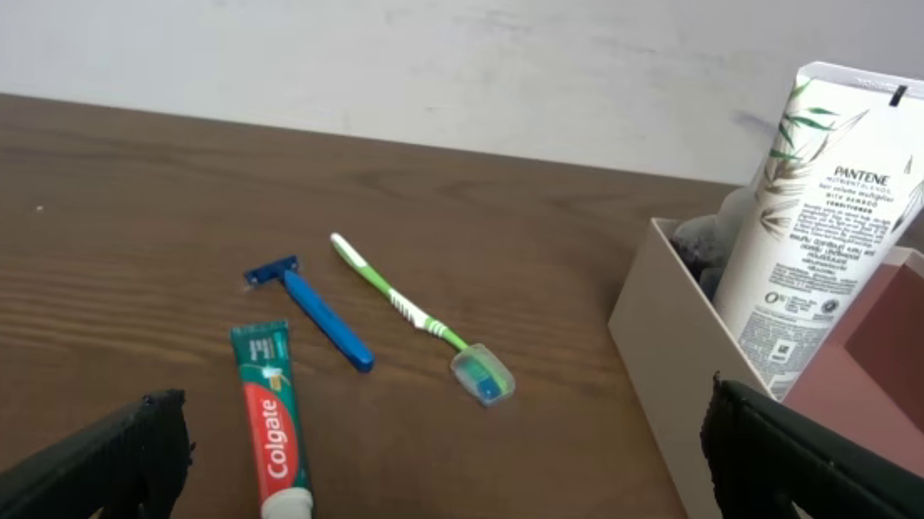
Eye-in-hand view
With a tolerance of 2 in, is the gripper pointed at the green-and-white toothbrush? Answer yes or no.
no
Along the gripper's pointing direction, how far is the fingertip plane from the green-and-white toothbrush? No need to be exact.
7 in
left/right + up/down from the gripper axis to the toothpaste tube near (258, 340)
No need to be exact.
left: 4 in / down: 5 in
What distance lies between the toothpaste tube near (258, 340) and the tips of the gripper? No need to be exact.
10 in
